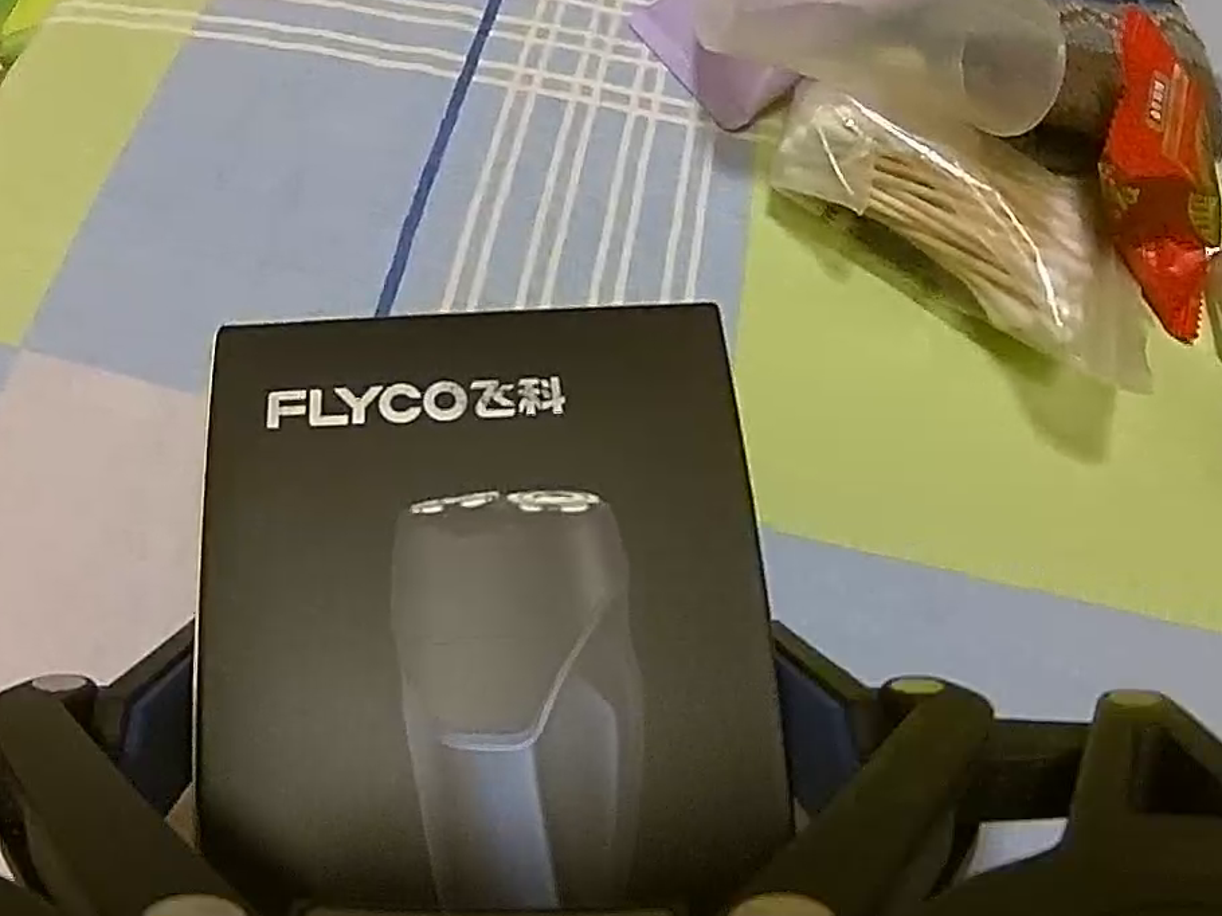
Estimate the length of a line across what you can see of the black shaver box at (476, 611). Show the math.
Physical size ≈ 7.5 cm
Endpoints: (198, 623), (766, 600)
Apparent size = √((766 - 198)² + (623 - 600)²) = 568 px
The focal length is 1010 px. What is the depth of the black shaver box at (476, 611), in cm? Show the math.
Depth = focal length · physical size / apparent size = 1010 · 7.5 / 568 = 13.3 cm
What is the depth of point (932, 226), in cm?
19.5
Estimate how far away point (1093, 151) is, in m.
0.21
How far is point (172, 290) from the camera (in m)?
0.21
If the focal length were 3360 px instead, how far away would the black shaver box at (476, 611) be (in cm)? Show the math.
Depth = focal length · physical size / apparent size = 3360 · 7.5 / 568 = 44.4 cm
